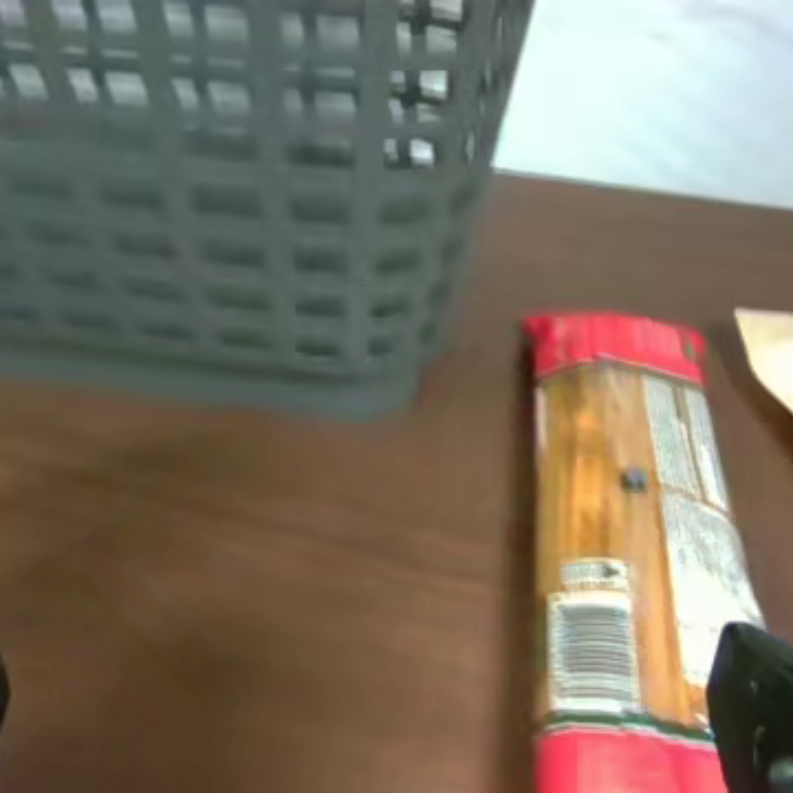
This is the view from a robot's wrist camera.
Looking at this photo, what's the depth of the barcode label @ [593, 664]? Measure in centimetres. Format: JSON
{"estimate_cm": 23.2}

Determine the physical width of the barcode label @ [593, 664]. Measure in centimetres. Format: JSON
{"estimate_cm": 2.8}

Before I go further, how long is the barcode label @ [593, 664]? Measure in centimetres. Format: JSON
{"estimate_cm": 4.0}

